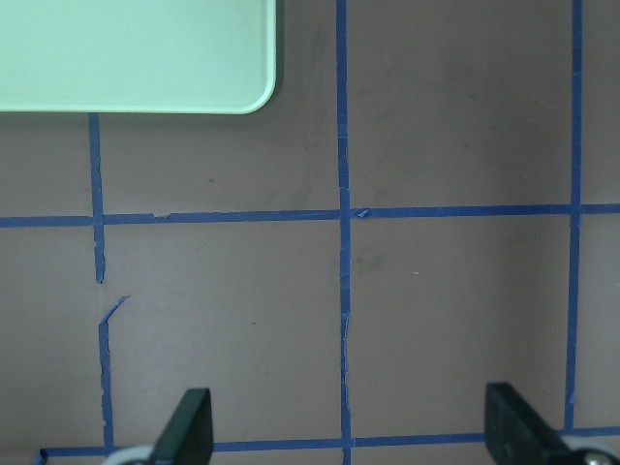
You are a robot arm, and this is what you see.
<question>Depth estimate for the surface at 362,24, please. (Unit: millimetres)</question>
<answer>Approximately 435 millimetres.</answer>
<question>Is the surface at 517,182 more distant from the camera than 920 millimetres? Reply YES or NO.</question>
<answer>NO.</answer>
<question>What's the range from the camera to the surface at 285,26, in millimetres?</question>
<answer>Approximately 433 millimetres.</answer>
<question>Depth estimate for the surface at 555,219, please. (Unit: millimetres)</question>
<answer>Approximately 458 millimetres.</answer>
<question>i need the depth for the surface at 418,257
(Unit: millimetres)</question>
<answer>Approximately 456 millimetres.</answer>
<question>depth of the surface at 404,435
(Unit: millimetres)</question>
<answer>Approximately 471 millimetres.</answer>
